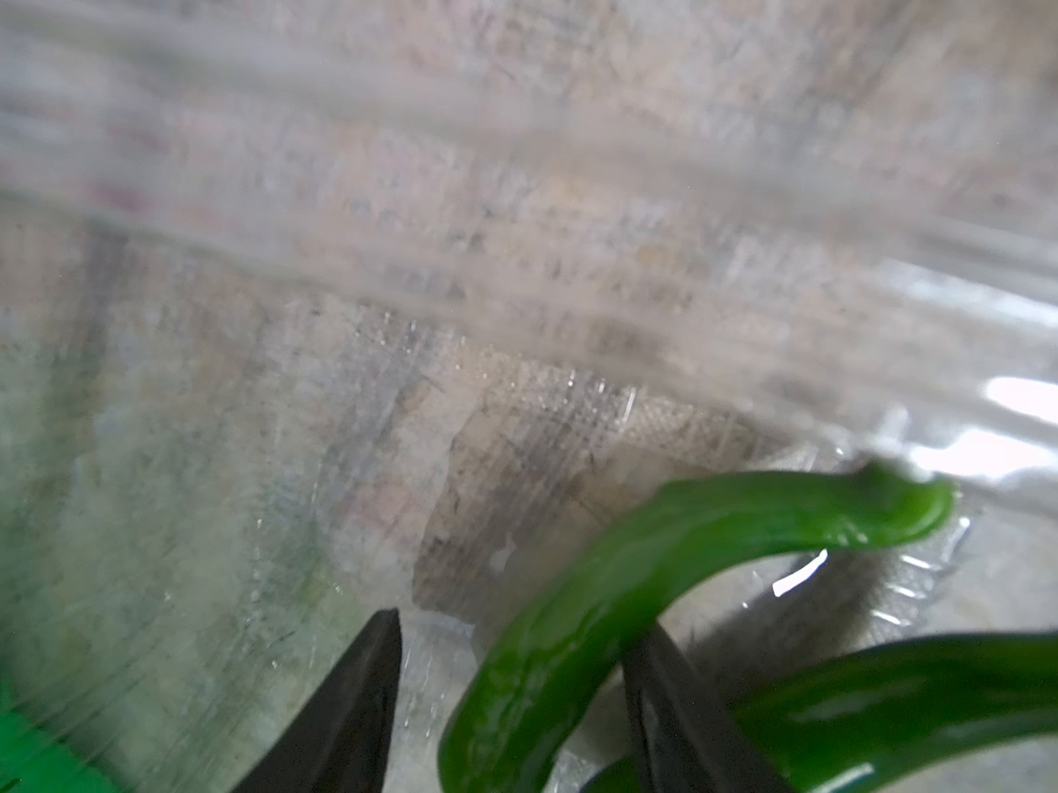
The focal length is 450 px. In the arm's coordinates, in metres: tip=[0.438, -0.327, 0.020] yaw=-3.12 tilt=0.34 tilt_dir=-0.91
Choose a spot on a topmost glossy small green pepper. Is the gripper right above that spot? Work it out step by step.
Topmost glossy small green pepper: at (557, 651)
Spot straight below the gripper: (514, 638)
Gap right in the picture ≈ 0.010 m
Gap up in the picture ≈ 0.009 m (as if seen from straight overhead; perspective puts the point's pixel below the landing spot)
Picture right, in the arm's axes = (cos(yaw), sin(yaw)) = (cos(-3.12), sin(-3.12)) = (-1.000, -0.022)
Picture up, in the arm's axes = (-sin(yaw), cos(yaw)) = (0.022, -1.000)
Move = gap right × picture right + gap up × picture up = 0.010 × (-1.000, -0.022) + 0.009 × (0.022, -1.000) = (-0.010, -0.009) m
Goal = tip + move = (0.438, -0.327) + (-0.010, -0.009) = (0.428, -0.336) m
Distance to move = √((-0.010)² + (-0.009)²) = 0.013 m
Lined up (within 0.02 m)? 0.013 < 0.02, so yes
